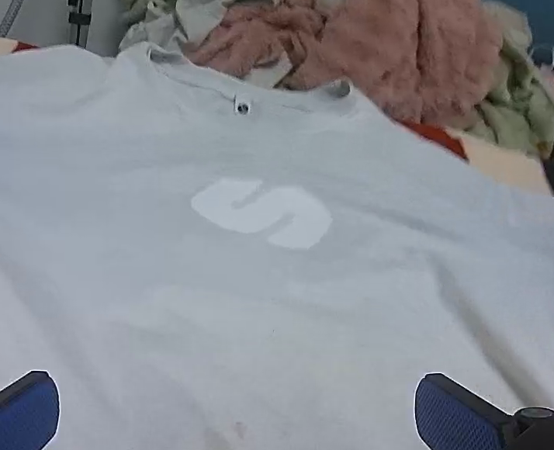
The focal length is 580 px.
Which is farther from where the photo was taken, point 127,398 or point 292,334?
point 292,334

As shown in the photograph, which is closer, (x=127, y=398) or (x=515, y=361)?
(x=127, y=398)

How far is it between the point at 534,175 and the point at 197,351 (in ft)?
1.693

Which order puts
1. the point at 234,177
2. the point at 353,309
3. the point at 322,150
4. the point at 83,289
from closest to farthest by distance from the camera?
the point at 83,289 < the point at 353,309 < the point at 234,177 < the point at 322,150

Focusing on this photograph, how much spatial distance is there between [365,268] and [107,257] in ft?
0.543

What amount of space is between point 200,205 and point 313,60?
0.735m

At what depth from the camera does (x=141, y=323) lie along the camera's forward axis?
0.282m

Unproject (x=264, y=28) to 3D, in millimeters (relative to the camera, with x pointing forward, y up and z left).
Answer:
(1123, 397, 21)

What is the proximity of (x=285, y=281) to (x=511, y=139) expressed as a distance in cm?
108.9

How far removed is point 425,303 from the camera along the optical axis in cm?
36.1

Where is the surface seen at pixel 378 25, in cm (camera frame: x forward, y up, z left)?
(103.4, 37.5, -19.3)

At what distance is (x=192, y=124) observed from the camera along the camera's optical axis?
482mm

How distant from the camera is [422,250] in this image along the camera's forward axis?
1.374ft

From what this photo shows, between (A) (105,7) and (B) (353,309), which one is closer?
(B) (353,309)

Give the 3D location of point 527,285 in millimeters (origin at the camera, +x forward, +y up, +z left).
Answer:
(429, -46, -200)

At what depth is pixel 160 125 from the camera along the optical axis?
465mm

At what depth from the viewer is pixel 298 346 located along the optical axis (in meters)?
0.300

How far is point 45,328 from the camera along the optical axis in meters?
0.253

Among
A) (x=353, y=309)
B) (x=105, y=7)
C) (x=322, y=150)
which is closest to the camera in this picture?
(x=353, y=309)

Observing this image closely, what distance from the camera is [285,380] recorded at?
0.911ft

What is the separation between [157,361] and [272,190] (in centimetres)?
20.1

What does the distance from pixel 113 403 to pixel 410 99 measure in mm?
1017

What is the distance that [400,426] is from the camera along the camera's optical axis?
266 millimetres
